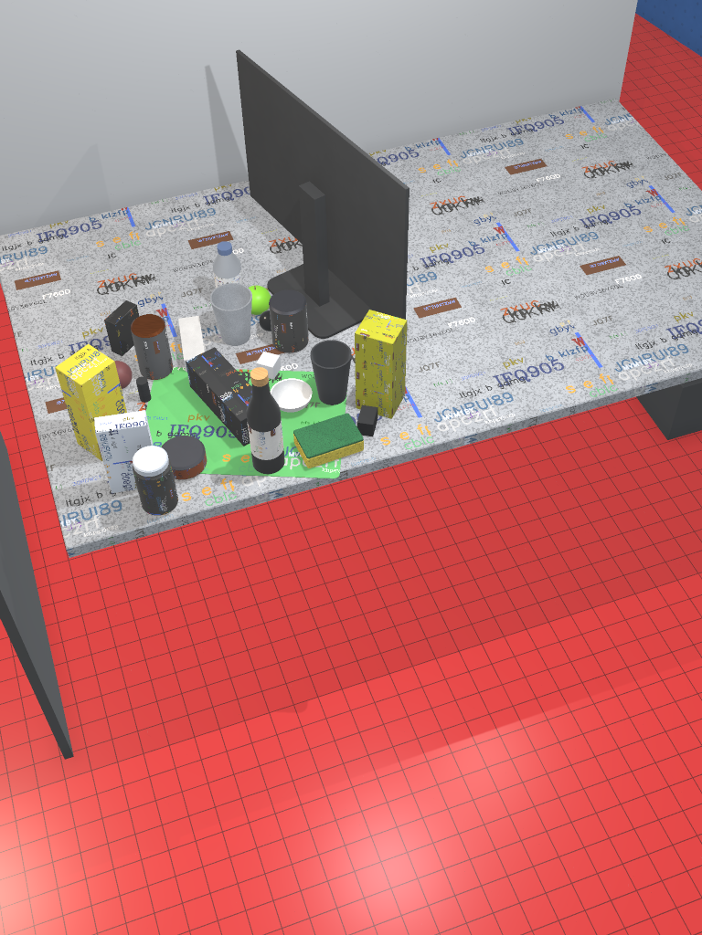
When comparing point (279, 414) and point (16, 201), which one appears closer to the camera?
point (279, 414)

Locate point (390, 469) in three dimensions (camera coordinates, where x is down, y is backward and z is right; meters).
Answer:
(0.006, -3.009, 0.105)

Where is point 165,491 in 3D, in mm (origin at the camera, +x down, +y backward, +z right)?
(42, -1997, -323)

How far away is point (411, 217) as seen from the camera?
2.587 m

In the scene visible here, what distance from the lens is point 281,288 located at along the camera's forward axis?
7.947ft

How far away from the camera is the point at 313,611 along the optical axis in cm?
272.6

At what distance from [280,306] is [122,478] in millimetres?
468

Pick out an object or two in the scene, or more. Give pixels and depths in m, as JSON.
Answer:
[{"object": "can", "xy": [289, 320], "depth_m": 2.237}, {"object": "bottle", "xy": [264, 425], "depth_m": 2.001}]

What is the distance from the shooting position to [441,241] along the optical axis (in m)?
2.530

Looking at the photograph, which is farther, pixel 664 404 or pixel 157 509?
pixel 664 404

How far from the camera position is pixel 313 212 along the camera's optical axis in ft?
7.238

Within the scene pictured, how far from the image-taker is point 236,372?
2.174m

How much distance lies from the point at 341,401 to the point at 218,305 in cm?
33.0

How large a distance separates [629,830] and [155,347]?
1.378 metres

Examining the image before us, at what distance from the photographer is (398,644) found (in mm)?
2664

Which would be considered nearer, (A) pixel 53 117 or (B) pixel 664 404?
(A) pixel 53 117

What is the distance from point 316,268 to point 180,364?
0.336m

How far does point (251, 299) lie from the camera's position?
226.2 cm
